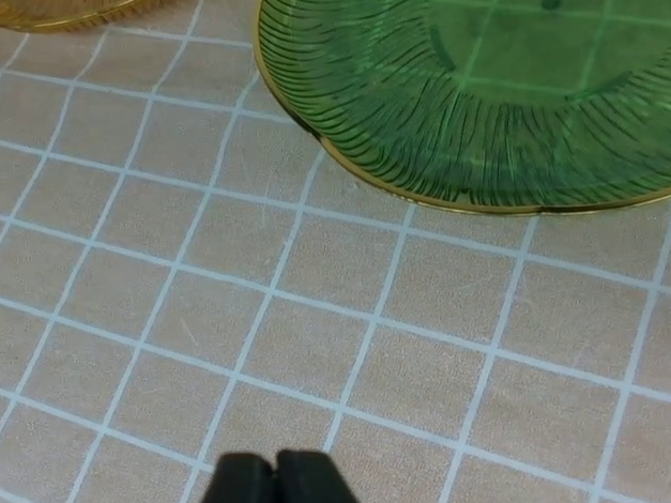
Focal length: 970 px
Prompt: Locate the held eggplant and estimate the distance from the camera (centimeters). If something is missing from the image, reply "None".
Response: None

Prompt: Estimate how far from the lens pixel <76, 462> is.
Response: Approx. 39.6 cm.

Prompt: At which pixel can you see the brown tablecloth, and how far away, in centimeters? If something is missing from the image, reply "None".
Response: <49, 320>, 43.0 cm

